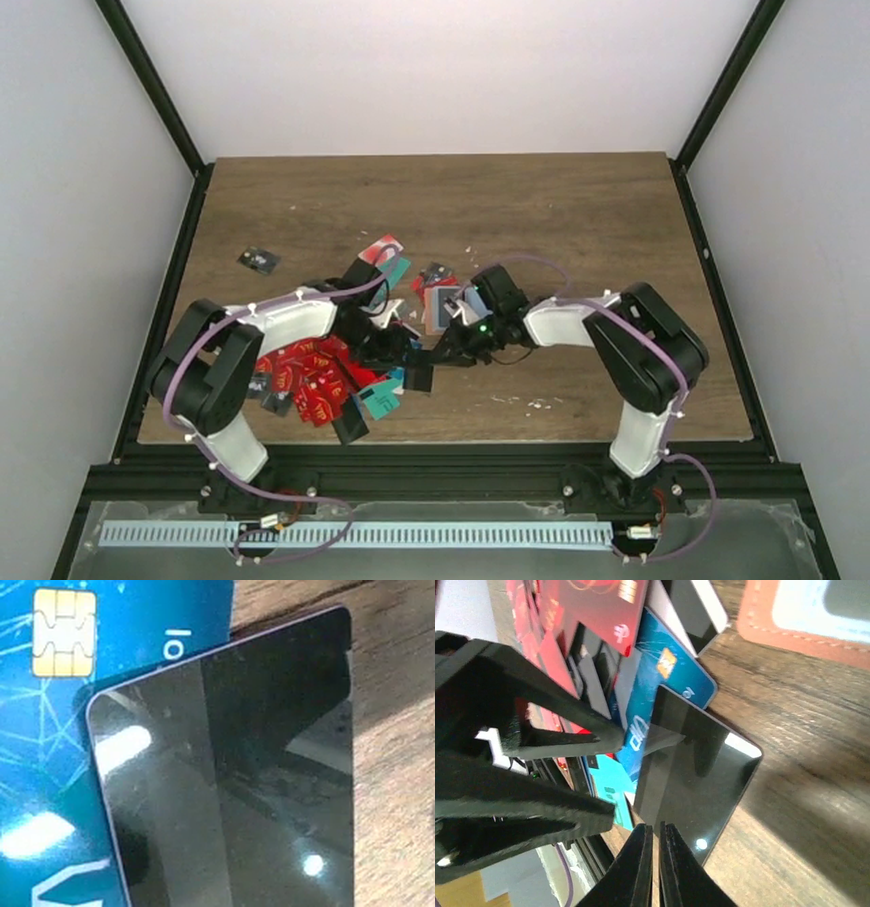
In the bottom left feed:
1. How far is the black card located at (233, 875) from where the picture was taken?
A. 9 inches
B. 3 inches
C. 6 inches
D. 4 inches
D
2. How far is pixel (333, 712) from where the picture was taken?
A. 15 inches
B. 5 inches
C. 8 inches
B
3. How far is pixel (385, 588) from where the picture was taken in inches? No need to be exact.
5 inches
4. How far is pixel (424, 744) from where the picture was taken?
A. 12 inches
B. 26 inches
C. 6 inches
C
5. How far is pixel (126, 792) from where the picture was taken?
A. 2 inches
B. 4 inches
B
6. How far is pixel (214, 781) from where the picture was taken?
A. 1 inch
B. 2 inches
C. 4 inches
C
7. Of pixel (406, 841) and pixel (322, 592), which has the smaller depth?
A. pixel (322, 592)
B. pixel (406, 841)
A
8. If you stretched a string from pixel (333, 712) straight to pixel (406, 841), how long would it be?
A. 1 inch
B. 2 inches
B
